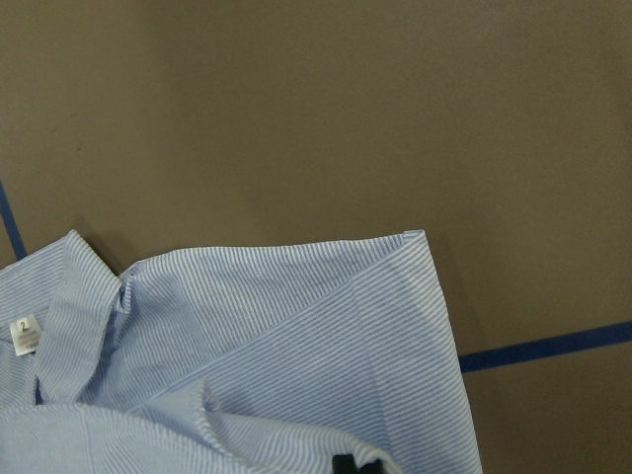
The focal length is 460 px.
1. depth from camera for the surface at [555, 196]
approximately 222mm
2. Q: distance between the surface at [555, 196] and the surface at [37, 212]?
approximately 314mm
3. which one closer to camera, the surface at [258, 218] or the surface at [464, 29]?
the surface at [464, 29]
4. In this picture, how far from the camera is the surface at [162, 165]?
approximately 277mm
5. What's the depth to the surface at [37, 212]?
approximately 305mm
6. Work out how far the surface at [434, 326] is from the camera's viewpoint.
approximately 235mm
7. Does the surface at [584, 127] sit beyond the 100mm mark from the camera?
yes
